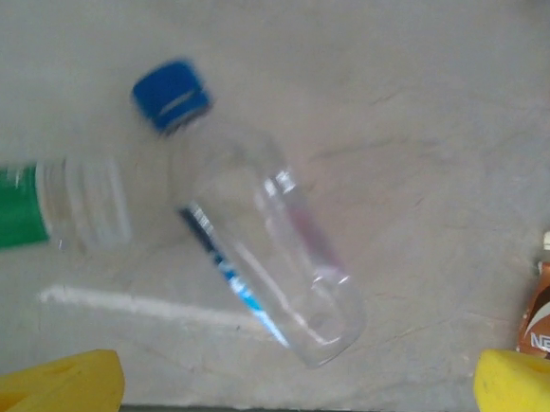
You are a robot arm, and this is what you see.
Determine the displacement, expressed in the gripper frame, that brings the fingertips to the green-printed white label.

left: 4.0 inches; up: 0.5 inches; forward: 2.2 inches

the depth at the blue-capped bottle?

8.5 inches

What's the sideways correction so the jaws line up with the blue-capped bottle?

left: 1.3 inches

